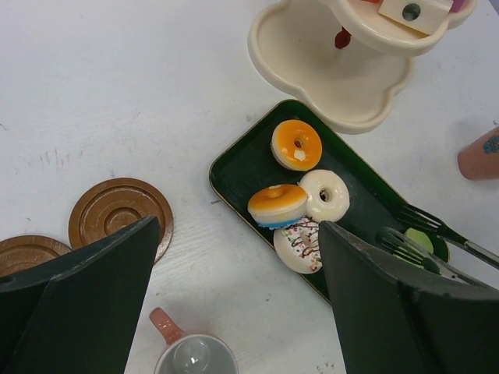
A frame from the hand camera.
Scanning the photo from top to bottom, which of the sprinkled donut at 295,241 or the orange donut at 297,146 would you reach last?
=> the sprinkled donut
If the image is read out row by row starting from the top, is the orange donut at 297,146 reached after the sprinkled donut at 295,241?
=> no
